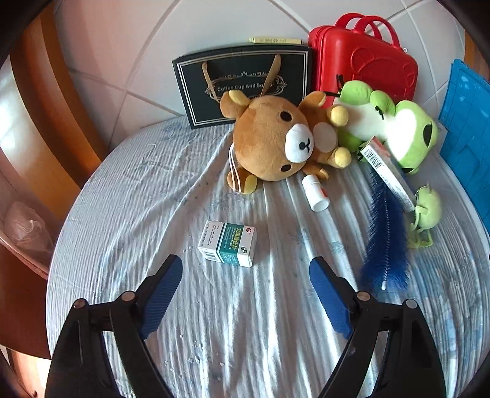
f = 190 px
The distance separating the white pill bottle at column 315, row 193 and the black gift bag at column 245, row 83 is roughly 26 centimetres.
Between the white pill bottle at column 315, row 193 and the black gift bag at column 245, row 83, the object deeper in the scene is the black gift bag.
